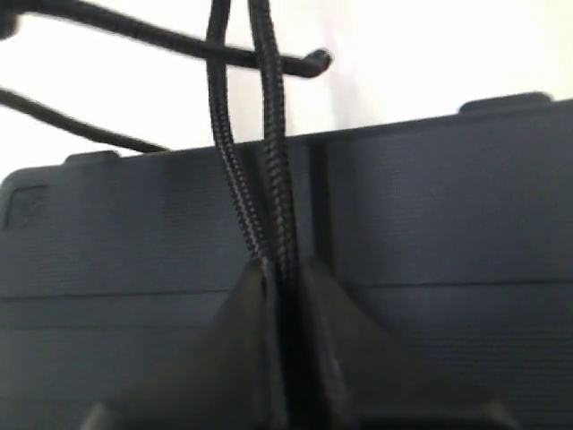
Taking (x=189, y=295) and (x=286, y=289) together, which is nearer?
(x=286, y=289)

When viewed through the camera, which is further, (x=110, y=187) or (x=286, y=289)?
(x=110, y=187)

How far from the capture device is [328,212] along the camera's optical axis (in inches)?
5.42

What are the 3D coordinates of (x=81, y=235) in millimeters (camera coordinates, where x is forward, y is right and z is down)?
(171, -78, 16)

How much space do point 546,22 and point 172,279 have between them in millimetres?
204

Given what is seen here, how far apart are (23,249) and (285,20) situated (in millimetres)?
181

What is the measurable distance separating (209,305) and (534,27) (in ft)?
0.64

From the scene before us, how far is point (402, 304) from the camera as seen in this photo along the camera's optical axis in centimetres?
12.3

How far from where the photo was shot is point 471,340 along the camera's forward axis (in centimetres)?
11.5

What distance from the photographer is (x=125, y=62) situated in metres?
0.29

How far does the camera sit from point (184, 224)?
157mm

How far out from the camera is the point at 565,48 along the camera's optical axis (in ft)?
0.67

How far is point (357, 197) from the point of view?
136mm

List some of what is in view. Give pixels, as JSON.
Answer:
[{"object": "black cord", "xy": [269, 134]}]

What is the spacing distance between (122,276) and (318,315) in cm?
9.9

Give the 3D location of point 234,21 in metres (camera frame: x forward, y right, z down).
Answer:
(0.271, -0.031, -0.106)

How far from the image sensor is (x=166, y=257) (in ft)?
0.51

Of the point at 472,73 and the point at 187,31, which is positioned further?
the point at 187,31
